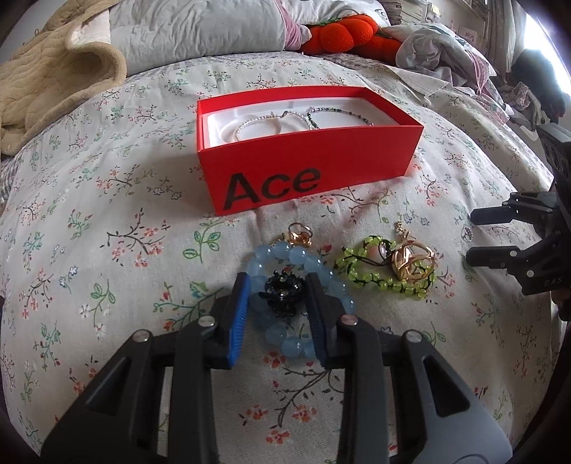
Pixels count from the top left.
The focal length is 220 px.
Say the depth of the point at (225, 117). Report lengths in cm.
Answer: 17.4
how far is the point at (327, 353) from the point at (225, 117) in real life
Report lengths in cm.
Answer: 18.8
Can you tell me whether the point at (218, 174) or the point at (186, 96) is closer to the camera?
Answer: point at (218, 174)
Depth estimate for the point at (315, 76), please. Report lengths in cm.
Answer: 37.0
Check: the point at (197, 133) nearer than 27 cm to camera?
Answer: yes
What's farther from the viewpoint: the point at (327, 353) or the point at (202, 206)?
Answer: point at (202, 206)
